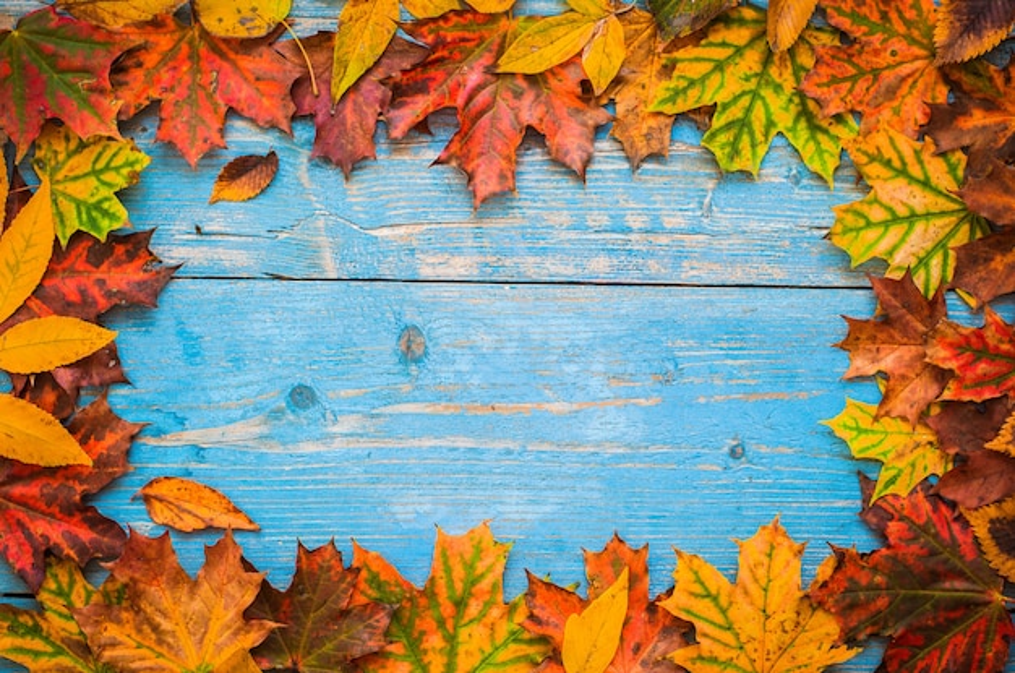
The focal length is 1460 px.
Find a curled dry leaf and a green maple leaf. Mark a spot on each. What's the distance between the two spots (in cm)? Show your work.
Curled dry leaf: at (192, 506), depth ≈ 81.7 cm
Green maple leaf: at (907, 210), depth ≈ 81.4 cm
Difference across the image ≈ 43.3 cm
Depth difference = 81.7 - 81.4 = 0.3 cm
Distance = sqrt(difference across the image^2 + depth difference^2) = sqrt(43.3^2 + 0.3^2) = 43.3 cm
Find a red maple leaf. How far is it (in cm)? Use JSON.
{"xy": [492, 101], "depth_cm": 81.2}
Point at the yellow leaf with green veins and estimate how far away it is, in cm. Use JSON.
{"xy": [754, 94], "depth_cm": 81.4}
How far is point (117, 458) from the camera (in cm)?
81.3
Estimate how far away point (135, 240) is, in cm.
81.5
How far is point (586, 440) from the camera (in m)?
0.83
